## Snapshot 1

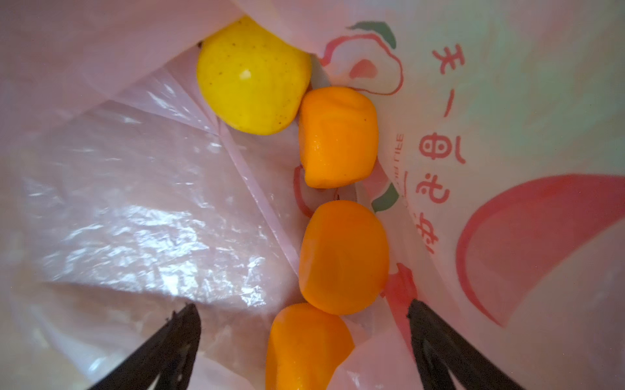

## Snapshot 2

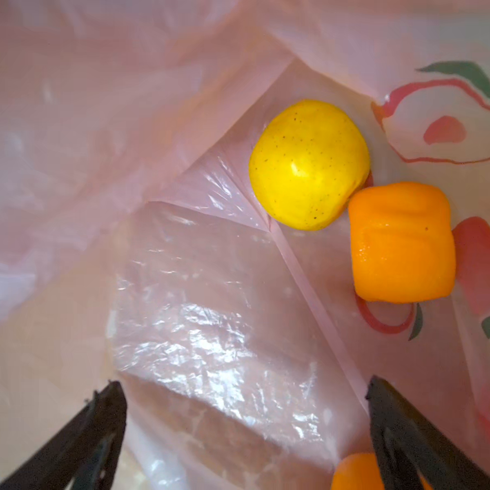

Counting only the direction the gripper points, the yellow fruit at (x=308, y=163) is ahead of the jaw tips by 10 cm.
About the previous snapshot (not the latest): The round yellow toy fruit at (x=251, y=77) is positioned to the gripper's left.
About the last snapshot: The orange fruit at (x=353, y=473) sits 11 cm from the gripper's fingertips.
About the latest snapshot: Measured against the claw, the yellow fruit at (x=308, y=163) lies right.
